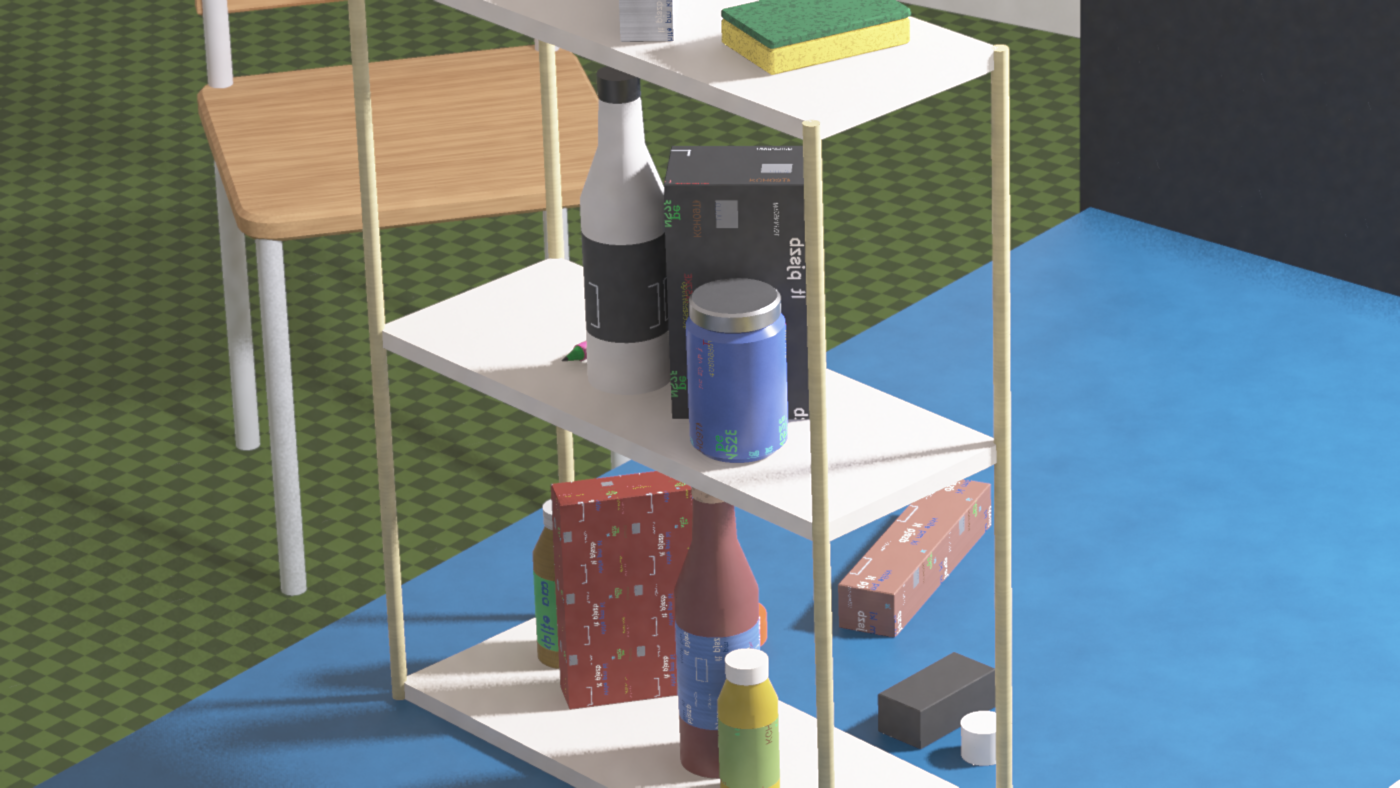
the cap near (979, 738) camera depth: 12 feet
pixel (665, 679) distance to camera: 13 feet
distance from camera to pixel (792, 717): 12 feet
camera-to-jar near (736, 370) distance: 11 feet
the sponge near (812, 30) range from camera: 11 feet
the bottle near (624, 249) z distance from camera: 12 feet
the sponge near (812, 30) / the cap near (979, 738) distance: 2 feet
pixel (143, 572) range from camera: 19 feet
